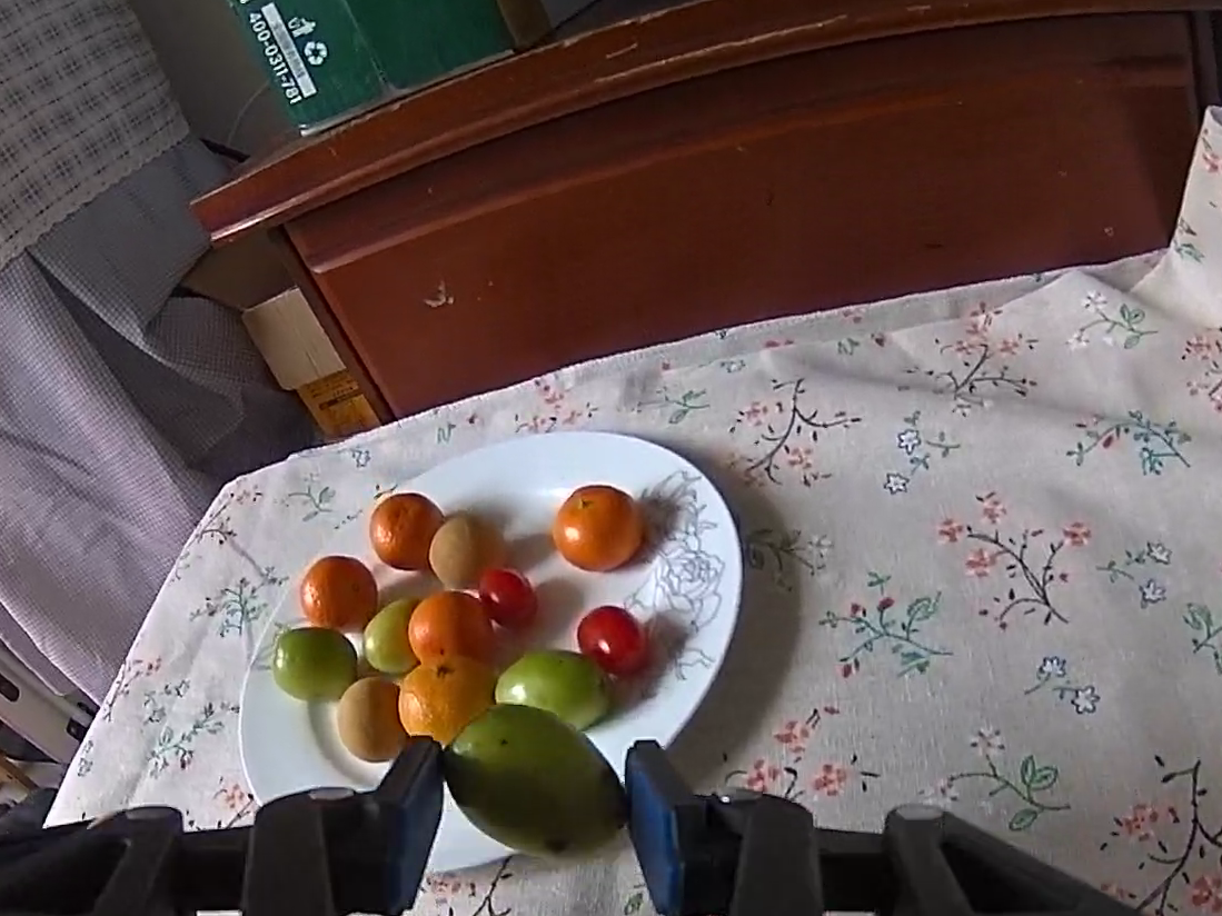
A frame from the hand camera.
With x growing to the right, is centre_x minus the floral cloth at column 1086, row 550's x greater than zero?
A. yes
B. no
B. no

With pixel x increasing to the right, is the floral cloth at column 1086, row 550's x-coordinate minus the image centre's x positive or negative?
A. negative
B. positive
B. positive

